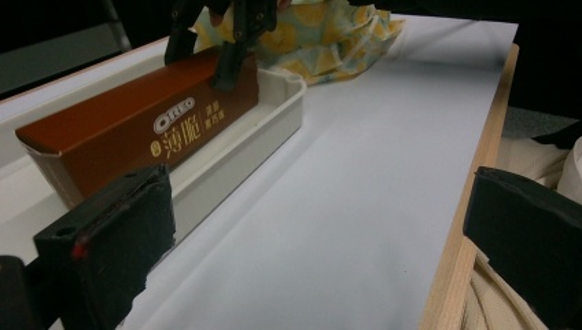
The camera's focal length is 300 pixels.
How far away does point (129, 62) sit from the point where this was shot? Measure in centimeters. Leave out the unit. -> 45
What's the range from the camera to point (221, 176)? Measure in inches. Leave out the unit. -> 8
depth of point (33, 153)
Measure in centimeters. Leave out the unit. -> 17
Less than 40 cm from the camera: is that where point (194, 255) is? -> Yes
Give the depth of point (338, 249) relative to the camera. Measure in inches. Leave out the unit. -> 7
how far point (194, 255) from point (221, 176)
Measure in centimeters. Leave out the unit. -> 5
